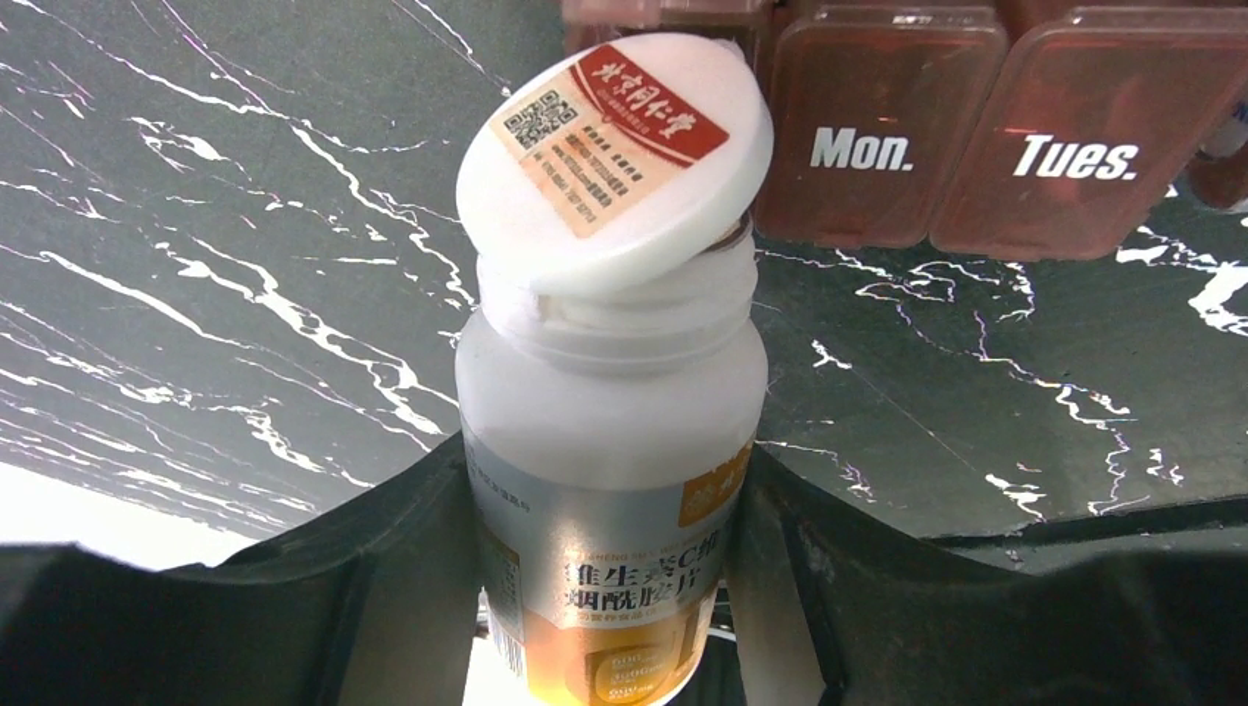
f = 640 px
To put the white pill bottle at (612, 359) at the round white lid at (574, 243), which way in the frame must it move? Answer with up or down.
Up
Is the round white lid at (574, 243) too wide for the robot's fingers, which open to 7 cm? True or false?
False
